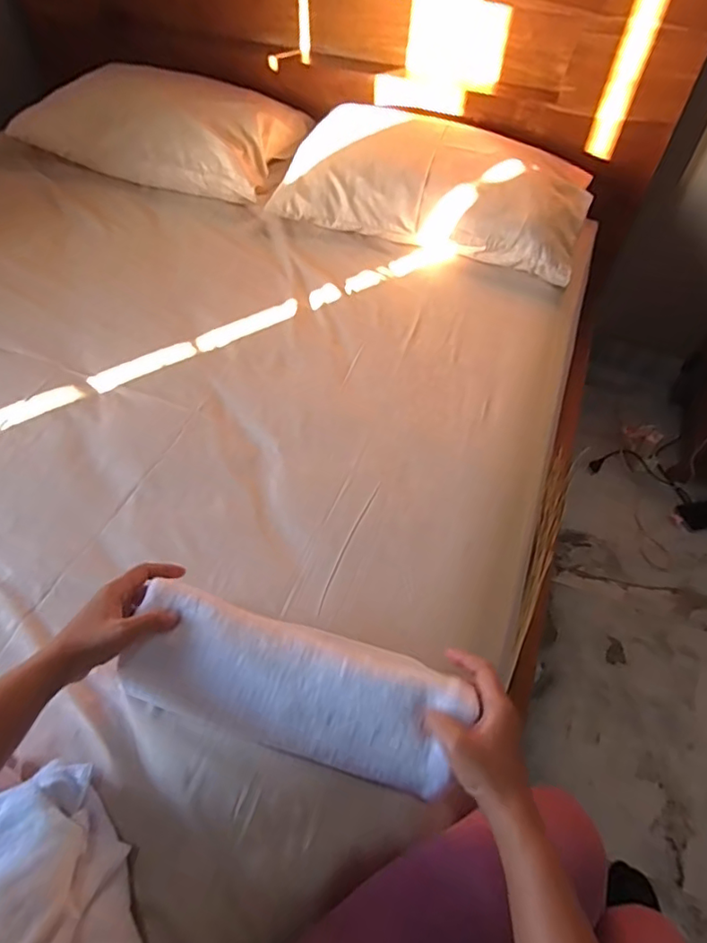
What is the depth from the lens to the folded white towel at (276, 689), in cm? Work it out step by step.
Edge pixels: (136, 610), (474, 722)
Real size parallel to the image plane ≈ 34.0 cm
Size in pixels = √((474 - 136)² + (722 - 610)²) = 356 px
Focal length ≈ 540 px
Distance = focal length · real size / size in pixels = 540 · 34.0 / 356 = 51.6 cm
